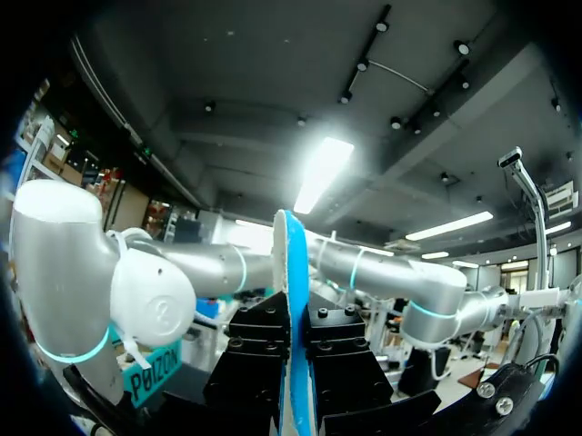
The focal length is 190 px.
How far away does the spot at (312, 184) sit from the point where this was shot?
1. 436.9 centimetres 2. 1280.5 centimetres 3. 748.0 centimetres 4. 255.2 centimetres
4. 255.2 centimetres
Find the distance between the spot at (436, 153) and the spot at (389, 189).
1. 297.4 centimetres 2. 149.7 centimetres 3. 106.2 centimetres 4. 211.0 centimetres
3. 106.2 centimetres
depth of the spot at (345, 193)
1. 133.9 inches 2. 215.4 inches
1. 133.9 inches
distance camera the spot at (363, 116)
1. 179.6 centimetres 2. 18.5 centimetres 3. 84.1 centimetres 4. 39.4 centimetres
1. 179.6 centimetres
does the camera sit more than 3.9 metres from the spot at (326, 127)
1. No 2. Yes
1. No
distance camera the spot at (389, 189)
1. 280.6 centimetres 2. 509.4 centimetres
1. 280.6 centimetres
